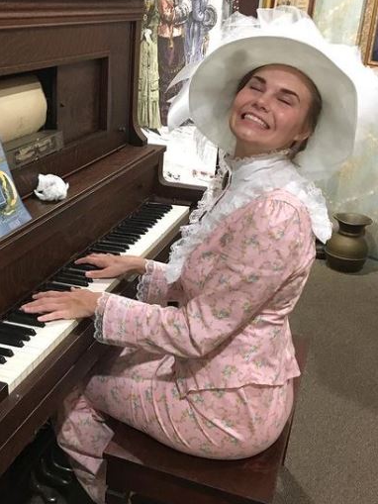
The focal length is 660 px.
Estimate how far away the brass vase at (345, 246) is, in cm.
403.1
